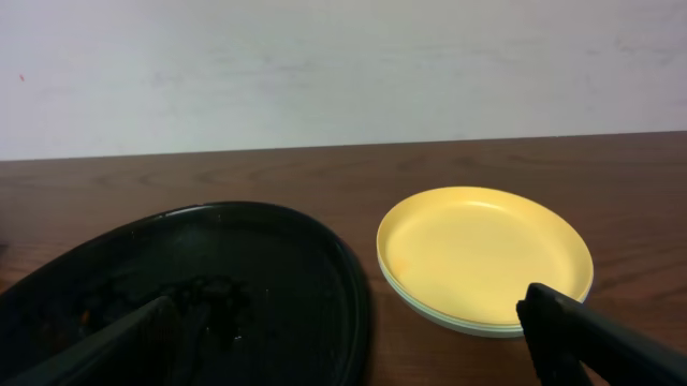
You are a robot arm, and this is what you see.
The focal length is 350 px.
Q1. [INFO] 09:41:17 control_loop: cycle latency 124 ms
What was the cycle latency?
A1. The cycle latency was 124 ms.

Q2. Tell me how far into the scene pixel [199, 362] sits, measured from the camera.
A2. Maybe 27.5 centimeters.

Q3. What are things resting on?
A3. They are resting on a dark brown surface that looks like wood.

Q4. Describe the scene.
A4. A large, round black tray or pan and a smaller round yellow dish sit side by side on a dark brown wooden surface. A plain whitish wall is behind them. Dark gripper fingers show at the lower edges of the photo.

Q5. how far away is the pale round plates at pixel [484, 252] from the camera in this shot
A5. Close to 34.3 centimeters.

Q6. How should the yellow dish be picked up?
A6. Grip it gently by the rim and keep it level as you lift.

